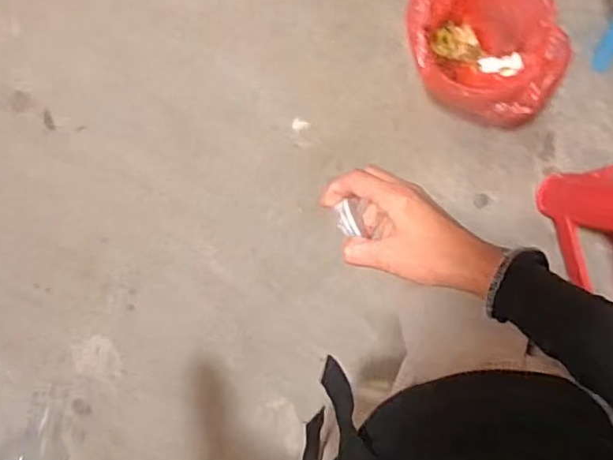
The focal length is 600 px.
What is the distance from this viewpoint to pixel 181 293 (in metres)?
1.416

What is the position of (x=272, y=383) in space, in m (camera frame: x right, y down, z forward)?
(-0.073, 0.349, 1.385)

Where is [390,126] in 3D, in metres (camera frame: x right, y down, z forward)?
(0.189, -0.229, 1.305)

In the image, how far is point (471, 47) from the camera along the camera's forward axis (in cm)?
122.5

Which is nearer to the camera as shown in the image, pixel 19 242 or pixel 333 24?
pixel 333 24

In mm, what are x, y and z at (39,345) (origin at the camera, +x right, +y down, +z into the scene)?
(-644, 278, 1497)

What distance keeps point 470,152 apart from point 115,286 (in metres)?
0.874

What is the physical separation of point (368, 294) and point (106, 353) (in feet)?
2.118

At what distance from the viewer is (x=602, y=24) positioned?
123.8 centimetres

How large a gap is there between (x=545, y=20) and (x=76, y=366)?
4.211ft

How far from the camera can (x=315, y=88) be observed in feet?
4.392

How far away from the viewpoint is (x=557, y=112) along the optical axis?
1.269 m

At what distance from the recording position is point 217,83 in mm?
1380

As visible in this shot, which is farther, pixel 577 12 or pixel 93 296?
pixel 93 296

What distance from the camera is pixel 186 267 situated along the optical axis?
1.407m

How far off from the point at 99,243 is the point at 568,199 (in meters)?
1.051

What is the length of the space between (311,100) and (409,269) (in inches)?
38.16

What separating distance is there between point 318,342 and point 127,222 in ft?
1.710

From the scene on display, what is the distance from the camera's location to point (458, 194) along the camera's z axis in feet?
4.248

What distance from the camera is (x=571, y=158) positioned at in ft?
4.218
